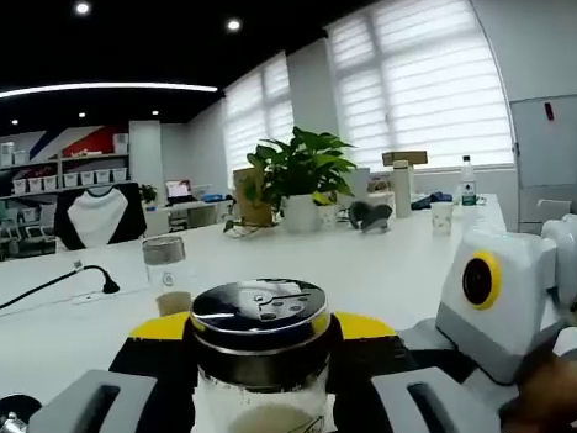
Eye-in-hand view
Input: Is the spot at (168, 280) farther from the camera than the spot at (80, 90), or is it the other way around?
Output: spot at (80, 90)
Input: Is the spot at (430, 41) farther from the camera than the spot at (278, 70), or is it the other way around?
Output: spot at (278, 70)
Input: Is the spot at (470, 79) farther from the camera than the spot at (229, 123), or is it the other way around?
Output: spot at (229, 123)
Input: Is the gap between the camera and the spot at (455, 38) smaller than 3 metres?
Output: Yes.
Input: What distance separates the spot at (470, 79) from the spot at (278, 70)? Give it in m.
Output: 2.42
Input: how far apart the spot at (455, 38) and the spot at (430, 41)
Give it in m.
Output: 0.25
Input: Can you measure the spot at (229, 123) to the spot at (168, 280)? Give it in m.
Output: 4.18
